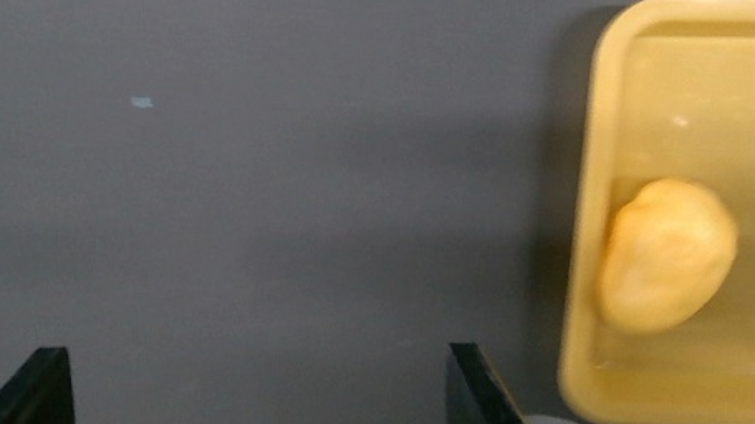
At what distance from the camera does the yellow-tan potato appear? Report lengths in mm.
340
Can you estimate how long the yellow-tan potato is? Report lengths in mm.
86
